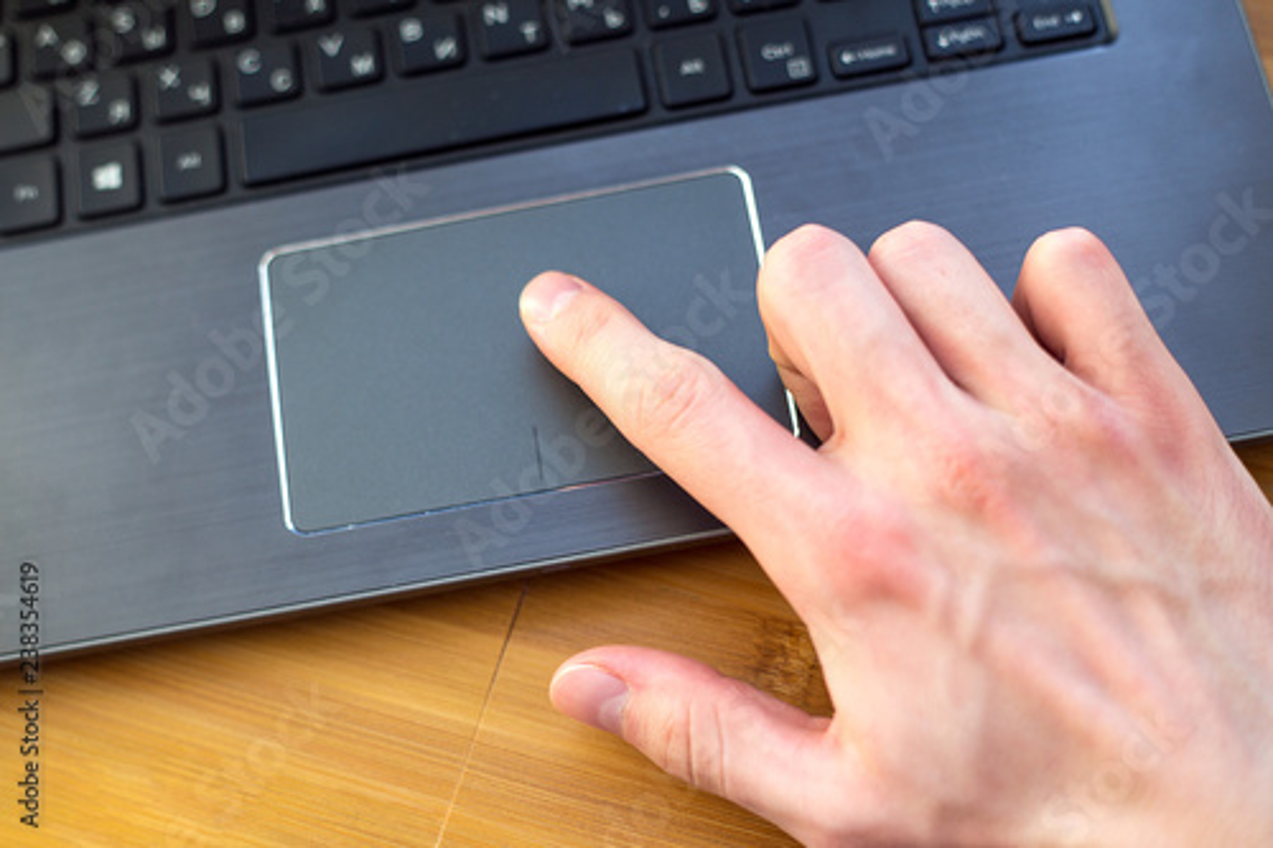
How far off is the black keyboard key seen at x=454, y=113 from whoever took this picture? Approximately 36.6 centimeters.
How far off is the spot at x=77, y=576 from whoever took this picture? Approximately 34.5 centimeters.
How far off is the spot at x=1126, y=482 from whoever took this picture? Approximately 32.5 centimeters.
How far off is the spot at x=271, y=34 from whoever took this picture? Approximately 36.7 centimeters.
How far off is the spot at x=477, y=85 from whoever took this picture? Approximately 36.6 centimeters.
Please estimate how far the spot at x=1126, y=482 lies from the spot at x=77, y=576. Approximately 22.1 centimeters.
